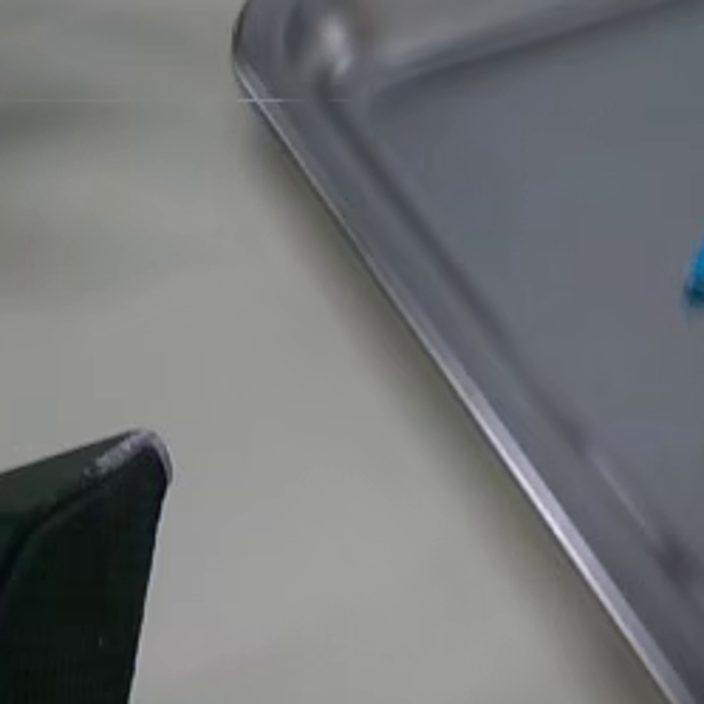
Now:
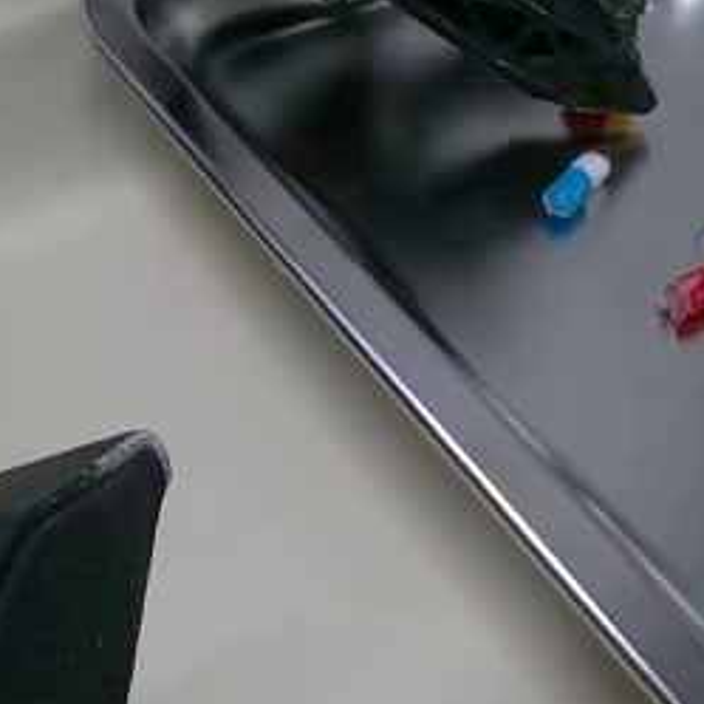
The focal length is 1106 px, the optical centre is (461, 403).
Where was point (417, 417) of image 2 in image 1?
[544, 525]
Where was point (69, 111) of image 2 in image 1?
[216, 146]
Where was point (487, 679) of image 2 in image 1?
out of view
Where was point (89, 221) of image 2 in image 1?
[231, 267]
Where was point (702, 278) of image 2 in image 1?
out of view
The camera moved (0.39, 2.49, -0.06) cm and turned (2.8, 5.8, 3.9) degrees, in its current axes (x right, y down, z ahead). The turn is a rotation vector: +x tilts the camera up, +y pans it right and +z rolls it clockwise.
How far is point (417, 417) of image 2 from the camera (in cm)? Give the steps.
In image 1: (544, 525)
Lens distortion: small
With the camera's turn undone = (544, 525) rotated by (-2.8, -5.8, -3.9) degrees = (442, 577)
Shift in y = 577 - 417 = 160 px
Pixels from centre = 577 - 403 = 174 px
Depth = (focal length * move down - pixels from centre * move ahead) / shift = (1106 * 2.49 - 174 * (-0.06)) / 160 = (2753.94 - (-10.44)) / 160 = 2764.38 / 160 = 17.3 cm
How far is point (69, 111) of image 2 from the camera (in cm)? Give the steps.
In image 1: (216, 146)
Lens distortion: small
With the camera's turn undone = (216, 146) rotated by (-2.8, -5.8, -3.9) degrees = (83, 217)
Shift in y = 217 - 111 = 106 px
Pixels from centre = 217 - 403 = -186 px
Depth = (focal length * move down - pixels from centre * move ahead) / shift = (1106 * 2.49 - (-186) * (-0.06)) / 106 = (2753.94 - 11.16) / 106 = 2742.78 / 106 = 25.9 cm
